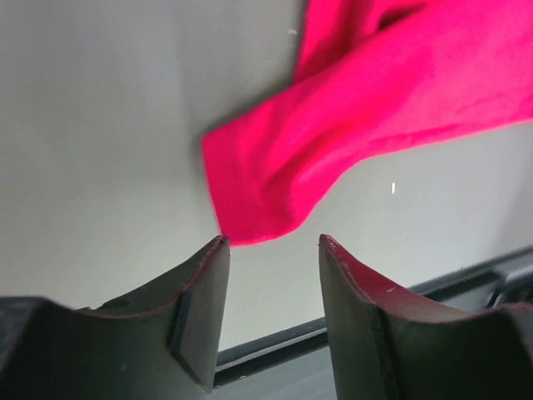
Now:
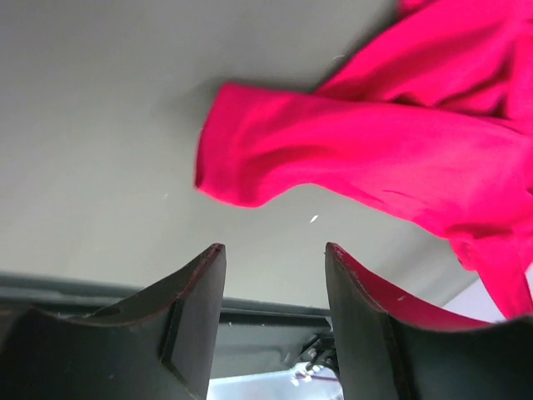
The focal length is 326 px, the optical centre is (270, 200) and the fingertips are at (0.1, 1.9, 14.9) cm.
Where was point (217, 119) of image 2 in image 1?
[216, 168]
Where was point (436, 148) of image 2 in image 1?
[482, 30]
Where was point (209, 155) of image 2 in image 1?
[225, 205]
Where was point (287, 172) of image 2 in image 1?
[315, 171]
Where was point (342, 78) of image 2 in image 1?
[310, 48]
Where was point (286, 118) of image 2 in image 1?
[276, 125]
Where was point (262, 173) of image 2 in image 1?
[288, 189]
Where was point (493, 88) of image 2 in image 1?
out of view
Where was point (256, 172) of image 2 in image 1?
[283, 191]
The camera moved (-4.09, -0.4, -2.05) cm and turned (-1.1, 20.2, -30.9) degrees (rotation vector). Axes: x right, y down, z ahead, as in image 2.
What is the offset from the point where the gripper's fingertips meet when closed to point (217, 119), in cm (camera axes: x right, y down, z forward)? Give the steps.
Match in image 1: (216, 168)
Lens distortion: small
Corrected for the turn = (216, 168) rotated by (1.1, -20.2, 30.9) degrees = (121, 99)
Parallax in x = 121 − 217 = -96 px
Pixels from centre = 121 − 270 = -149 px
Depth = (focal length × move right − pixels from centre × move ahead) / parallax = (326 × (-4.09) − (-149) × (-2.05)) / (-96) = (-1333.34 − 305.45) / (-96) = -1638.79 / (-96) = 17.1 cm
Right of the camera = (x − centre x) × depth / focal length = (217 − 270) × 17.1 / 326 = -2.8 cm
Down from the camera = (y − centre y) × depth / focal length = (119 − 200) × 17.1 / 326 = -4.2 cm
Offset = (right, down, depth) − fingertips = (-2.8, -4.2, 17.1) − (0.1, 1.9, 14.9) = (-2.9, -6.1, 2.2) cm
Between the fingers? no
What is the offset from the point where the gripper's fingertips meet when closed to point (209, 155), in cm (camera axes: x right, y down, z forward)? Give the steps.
Match in image 1: (225, 205)
Lens distortion: small
Corrected for the turn = (225, 205) rotated by (1.1, -20.2, 30.9) degrees = (109, 140)
Parallax in x = 109 − 209 = -100 px
Pixels from centre = 109 − 270 = -161 px
Depth = (focal length × move right − pixels from centre × move ahead) / parallax = (326 × (-4.09) − (-161) × (-2.05)) / (-100) = (-1333.34 − 330.05) / (-100) = -1663.39 / (-100) = 16.6 cm
Right of the camera = (x − centre x) × depth / focal length = (209 − 270) × 16.6 / 326 = -3.1 cm
Down from the camera = (y − centre y) × depth / focal length = (155 − 200) × 16.6 / 326 = -2.3 cm
Offset = (right, down, depth) − fingertips = (-3.1, -2.3, 16.6) − (0.1, 1.9, 14.9) = (-3.2, -4.2, 1.7) cm
Between the fingers? no
